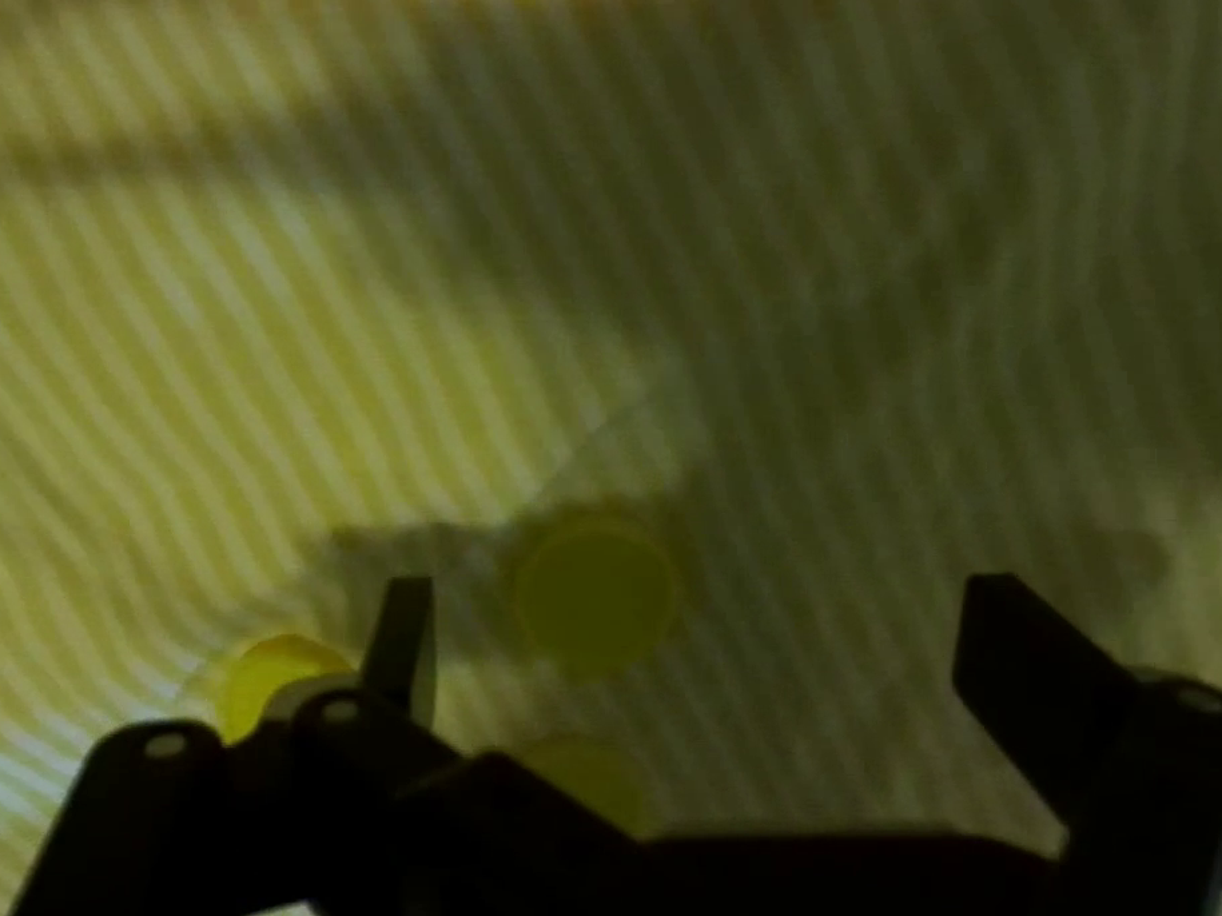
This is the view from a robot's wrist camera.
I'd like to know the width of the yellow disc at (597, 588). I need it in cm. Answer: 3.1 cm
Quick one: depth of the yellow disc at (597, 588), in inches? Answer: 7.3 in
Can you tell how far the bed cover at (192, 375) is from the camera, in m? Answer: 0.178 m
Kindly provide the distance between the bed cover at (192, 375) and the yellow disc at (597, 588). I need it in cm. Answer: 8.5 cm
